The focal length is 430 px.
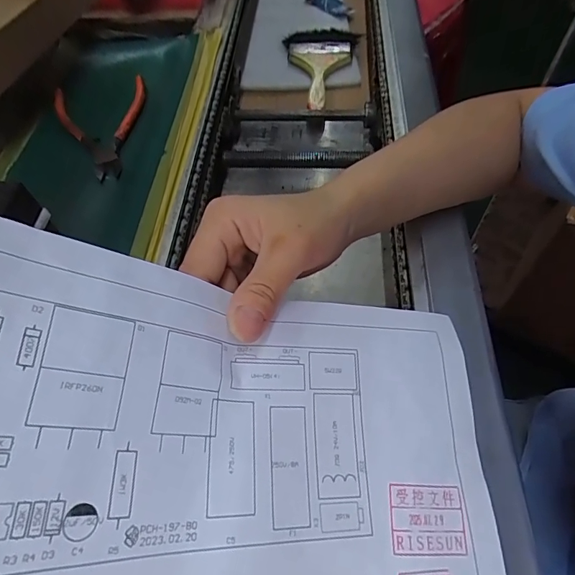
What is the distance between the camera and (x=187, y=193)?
387mm

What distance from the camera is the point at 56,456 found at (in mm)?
143

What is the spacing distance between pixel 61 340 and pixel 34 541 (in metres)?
0.062

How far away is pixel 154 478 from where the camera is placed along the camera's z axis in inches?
6.44

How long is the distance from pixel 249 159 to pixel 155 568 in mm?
440

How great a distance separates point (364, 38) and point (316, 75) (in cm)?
13.4

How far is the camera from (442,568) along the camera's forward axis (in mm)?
196

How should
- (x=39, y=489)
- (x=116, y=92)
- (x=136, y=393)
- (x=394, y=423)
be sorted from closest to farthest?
1. (x=39, y=489)
2. (x=136, y=393)
3. (x=394, y=423)
4. (x=116, y=92)

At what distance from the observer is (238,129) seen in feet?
1.930

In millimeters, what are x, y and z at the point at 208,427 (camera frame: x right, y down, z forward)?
(-33, 59, 184)

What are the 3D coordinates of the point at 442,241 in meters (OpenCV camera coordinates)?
(0.119, -0.036, 0.333)

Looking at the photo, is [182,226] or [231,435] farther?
[182,226]

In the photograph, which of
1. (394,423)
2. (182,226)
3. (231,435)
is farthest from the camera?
(182,226)

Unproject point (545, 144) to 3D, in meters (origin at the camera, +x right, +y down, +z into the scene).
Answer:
(0.177, -0.098, 0.297)

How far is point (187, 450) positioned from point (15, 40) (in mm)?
411

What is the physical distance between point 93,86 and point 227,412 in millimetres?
456

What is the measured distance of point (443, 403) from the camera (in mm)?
227

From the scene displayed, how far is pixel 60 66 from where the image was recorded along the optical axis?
499mm

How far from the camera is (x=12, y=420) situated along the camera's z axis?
0.448 feet

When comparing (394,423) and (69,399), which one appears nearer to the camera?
(69,399)

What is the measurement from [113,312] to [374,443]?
13.4 centimetres

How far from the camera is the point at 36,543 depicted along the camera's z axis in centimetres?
13.4
